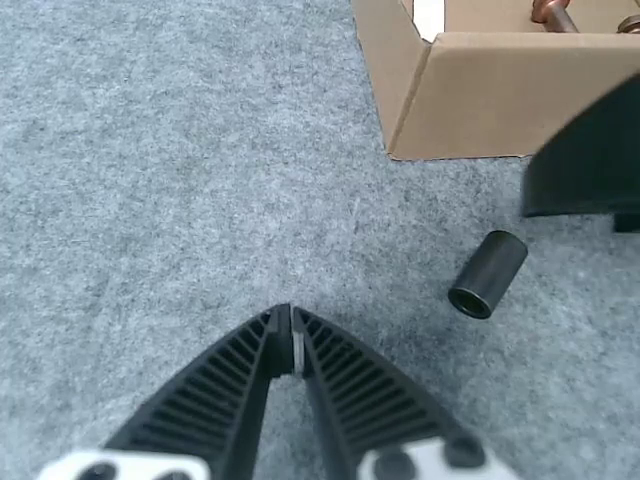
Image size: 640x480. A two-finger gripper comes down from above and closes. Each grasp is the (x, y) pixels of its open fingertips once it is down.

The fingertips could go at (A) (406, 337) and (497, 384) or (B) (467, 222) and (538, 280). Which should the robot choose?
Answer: B

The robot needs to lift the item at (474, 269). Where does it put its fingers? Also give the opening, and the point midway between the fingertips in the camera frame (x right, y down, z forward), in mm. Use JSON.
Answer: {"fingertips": [[442, 246], [526, 306]], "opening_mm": 41, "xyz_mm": [69, 15, 189]}

